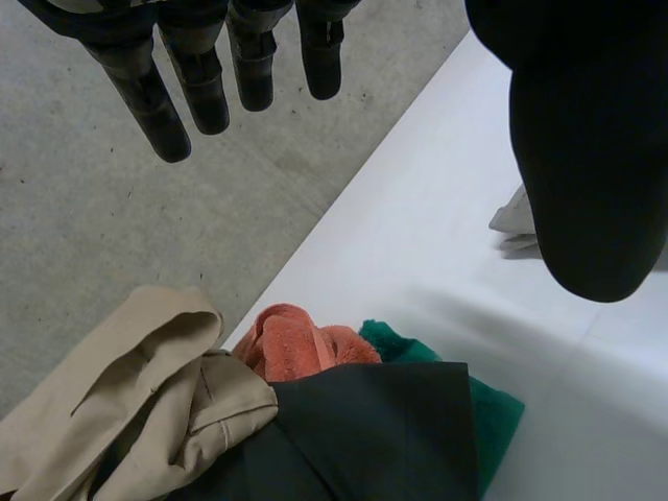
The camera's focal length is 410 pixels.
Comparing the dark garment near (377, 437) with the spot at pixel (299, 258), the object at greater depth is the spot at pixel (299, 258).
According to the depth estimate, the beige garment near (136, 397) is 24.5 cm from the camera.
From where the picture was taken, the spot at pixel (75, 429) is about 24.0 cm away.
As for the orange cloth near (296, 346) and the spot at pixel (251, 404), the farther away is the orange cloth near (296, 346).
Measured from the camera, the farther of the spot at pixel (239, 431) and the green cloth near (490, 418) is the spot at pixel (239, 431).
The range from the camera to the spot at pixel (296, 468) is 23.2 cm.
